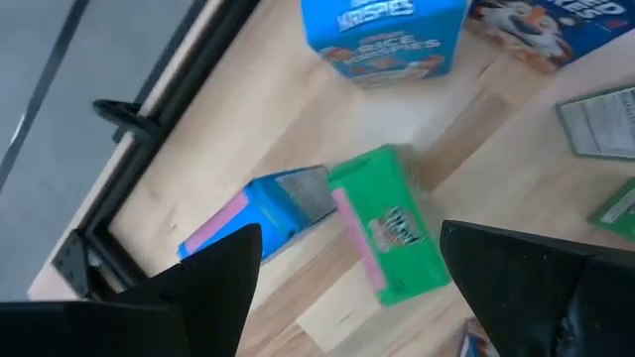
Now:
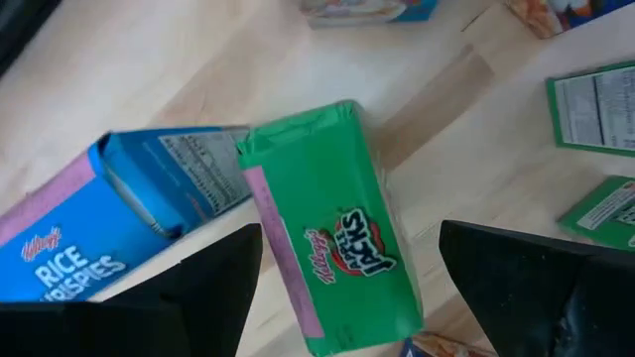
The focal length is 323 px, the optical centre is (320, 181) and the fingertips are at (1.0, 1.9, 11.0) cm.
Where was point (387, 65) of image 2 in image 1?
[420, 110]
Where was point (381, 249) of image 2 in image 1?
[414, 229]
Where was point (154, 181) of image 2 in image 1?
[277, 205]
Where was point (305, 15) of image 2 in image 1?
[356, 84]
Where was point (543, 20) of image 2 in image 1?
[539, 63]
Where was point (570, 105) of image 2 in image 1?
[575, 124]
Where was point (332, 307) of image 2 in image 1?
[389, 265]
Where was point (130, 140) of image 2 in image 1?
[264, 181]
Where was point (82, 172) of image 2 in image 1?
[240, 202]
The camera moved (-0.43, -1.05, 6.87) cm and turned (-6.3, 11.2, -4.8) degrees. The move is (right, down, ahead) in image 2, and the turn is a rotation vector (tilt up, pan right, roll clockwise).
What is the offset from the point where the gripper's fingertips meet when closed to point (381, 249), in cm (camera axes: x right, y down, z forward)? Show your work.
Same point in image 1: (414, 229)
Lens distortion: small
With the camera's turn undone = (414, 229) rotated by (6.3, -11.2, 4.8) degrees = (345, 197)
Shift in y = 197 - 249 = -52 px
Pixels from centre = 197 - 181 = 16 px
Depth = (focal length * move down - pixels from centre * move ahead) / shift = (323 * (-1.05) - 16 * 6.87) / (-52) = (-339.15 - 109.92) / (-52) = -449.07 / (-52) = 8.6 cm
Right of the camera = (x - centre x) * depth / focal length = (381 - 320) * 8.6 / 323 = 1.6 cm
Down from the camera = (y - centre y) * depth / focal length = (249 - 181) * 8.6 / 323 = 1.8 cm
From the fingertips = (right, down, depth) - fingertips = (1.6, 1.8, 8.6) - (1.0, 1.9, 11.0) = (0.6, -0.1, -2.4) cm
Would the fingertips close on that exact spot? yes
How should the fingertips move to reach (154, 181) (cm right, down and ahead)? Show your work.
Same point in image 1: (277, 205)
Lens distortion: small
With the camera's turn undone = (277, 205) rotated by (6.3, -11.2, 4.8) degrees = (210, 163)
Shift in x = 210 - 154 = 56 px
Pixels from centre = 210 - 320 = -110 px
Depth = (focal length * move right - pixels from centre * move ahead) / shift = (323 * (-0.43) - (-110) * 6.87) / 56 = (-138.89 - (-755.7)) / 56 = 616.81 / 56 = 11.0 cm
Right of the camera = (x - centre x) * depth / focal length = (154 - 320) * 11.0 / 323 = -5.7 cm
Down from the camera = (y - centre y) * depth / focal length = (181 - 181) * 11.0 / 323 = 0.0 cm
From the fingertips = (right, down, depth) - fingertips = (-5.7, 0.0, 11.0) - (1.0, 1.9, 11.0) = (-6.7, -1.9, 0.0) cm
Would the fingertips close on that exact spot? no
